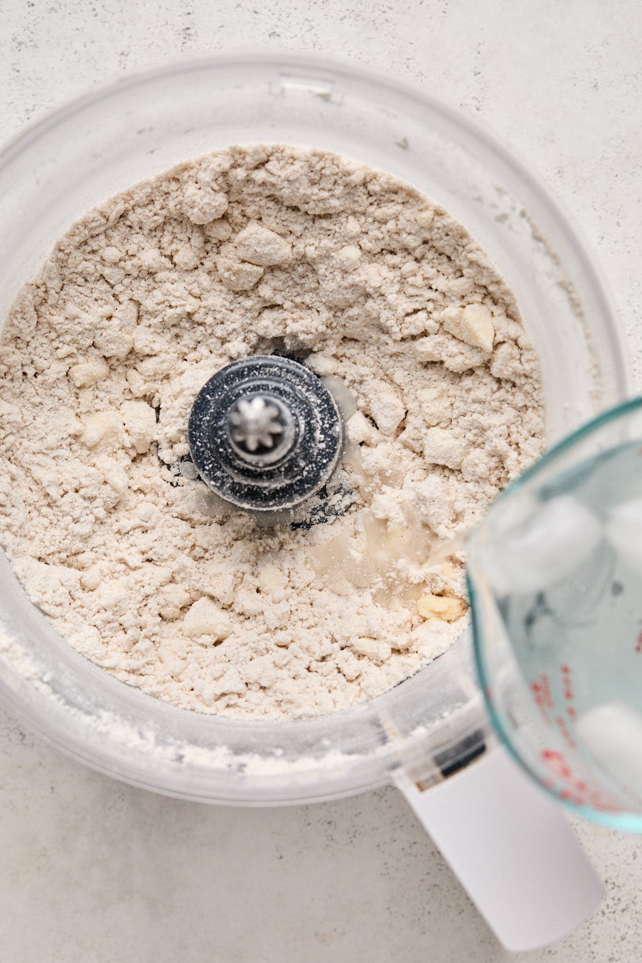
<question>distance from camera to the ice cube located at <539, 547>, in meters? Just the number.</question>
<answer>0.367</answer>
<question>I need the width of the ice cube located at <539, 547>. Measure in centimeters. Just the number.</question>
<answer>2.8</answer>
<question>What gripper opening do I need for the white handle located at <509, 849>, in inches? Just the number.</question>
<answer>1.4</answer>
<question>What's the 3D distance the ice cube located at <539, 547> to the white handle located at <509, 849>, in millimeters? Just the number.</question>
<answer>95</answer>
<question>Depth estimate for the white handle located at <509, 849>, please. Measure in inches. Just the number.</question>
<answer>15.4</answer>
